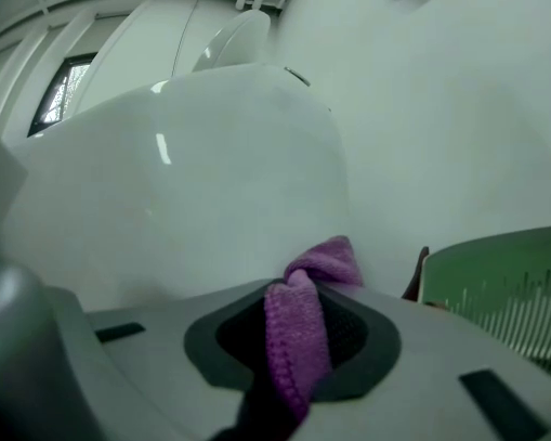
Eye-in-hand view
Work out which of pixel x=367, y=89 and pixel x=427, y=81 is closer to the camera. pixel x=427, y=81
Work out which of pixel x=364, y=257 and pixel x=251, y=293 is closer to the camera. pixel x=251, y=293
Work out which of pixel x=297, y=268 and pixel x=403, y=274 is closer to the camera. pixel x=297, y=268
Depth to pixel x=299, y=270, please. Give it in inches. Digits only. 4.2
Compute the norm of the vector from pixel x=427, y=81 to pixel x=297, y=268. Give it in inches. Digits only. 17.7
